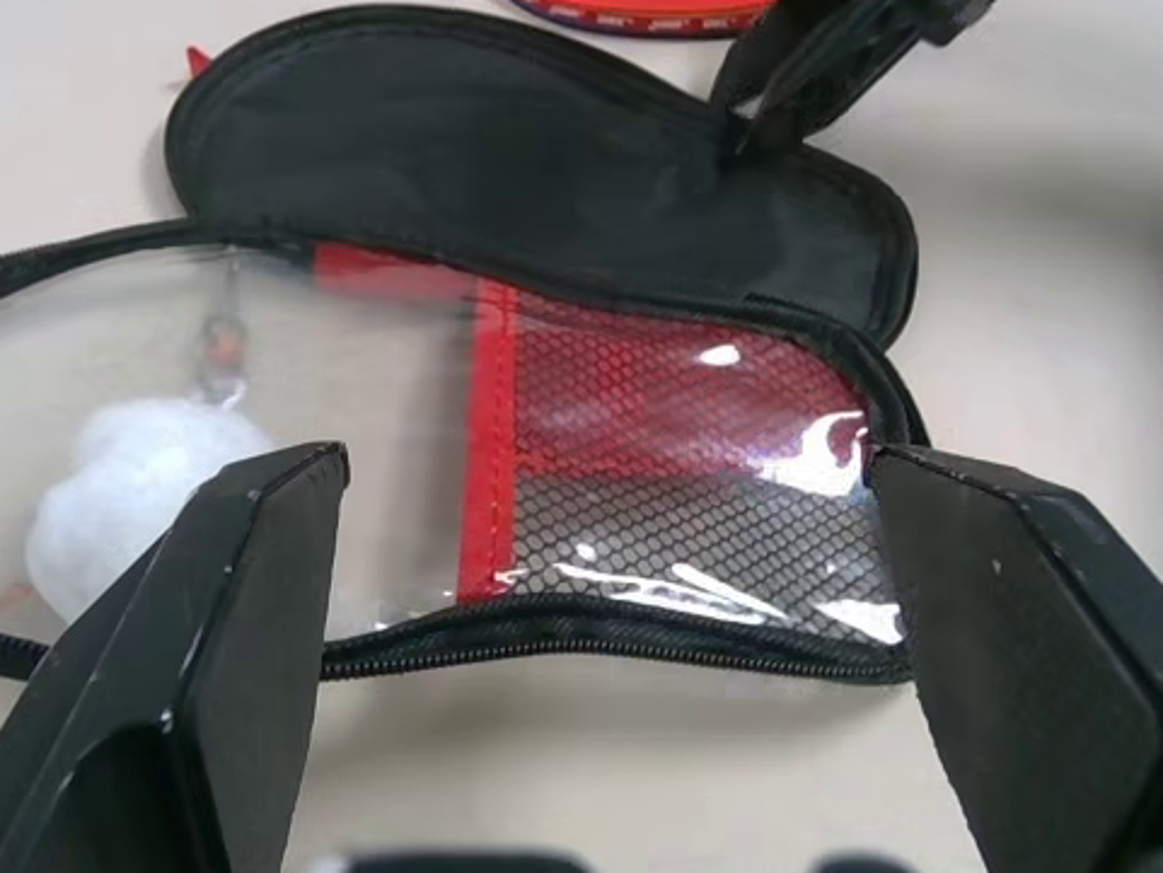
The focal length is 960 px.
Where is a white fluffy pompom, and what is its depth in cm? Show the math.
Position in the image: (148, 451)
Opposite edges: (28, 565), (211, 407)
Size in the image = √((211 − 28)² + (565 − 407)²) = 242 px
Physical size ≈ 5.2 cm
Depth = focal length × physical size / size in the image = 960 × 5.2 / 242 = 20.6 cm
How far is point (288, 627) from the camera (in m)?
0.081
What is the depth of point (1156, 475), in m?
0.260
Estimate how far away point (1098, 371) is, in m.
0.288
